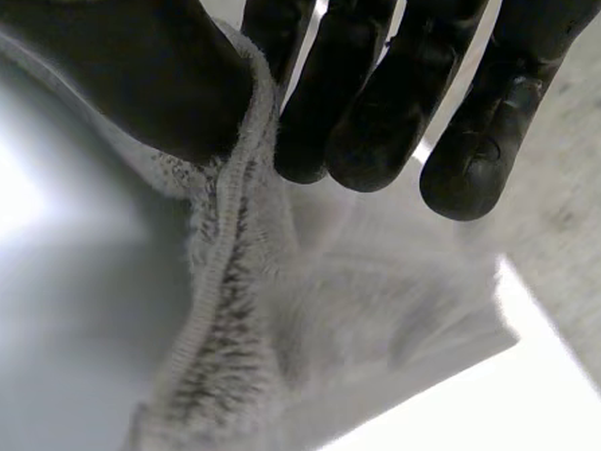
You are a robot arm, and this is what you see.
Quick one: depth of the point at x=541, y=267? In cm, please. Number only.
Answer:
56.8
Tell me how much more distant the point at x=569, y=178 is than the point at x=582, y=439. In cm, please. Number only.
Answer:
10.5
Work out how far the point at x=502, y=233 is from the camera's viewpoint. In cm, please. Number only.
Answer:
59.0
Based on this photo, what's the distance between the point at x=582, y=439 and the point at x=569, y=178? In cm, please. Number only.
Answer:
25.6
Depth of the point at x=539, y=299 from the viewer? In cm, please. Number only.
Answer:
56.7
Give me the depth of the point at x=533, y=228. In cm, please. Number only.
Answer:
57.2
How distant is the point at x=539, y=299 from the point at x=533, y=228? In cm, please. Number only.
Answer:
7.7
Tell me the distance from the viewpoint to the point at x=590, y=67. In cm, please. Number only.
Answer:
53.6
